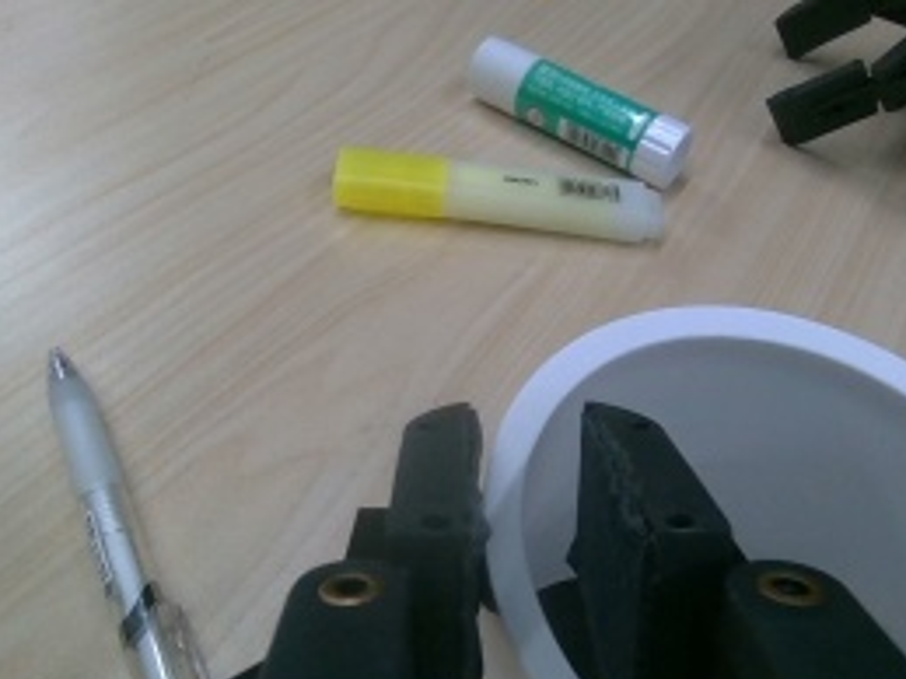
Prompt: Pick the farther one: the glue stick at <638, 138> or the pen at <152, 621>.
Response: The glue stick

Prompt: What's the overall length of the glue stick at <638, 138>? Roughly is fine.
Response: 10 centimetres

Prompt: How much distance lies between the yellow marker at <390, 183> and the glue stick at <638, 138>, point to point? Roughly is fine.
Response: 10 centimetres

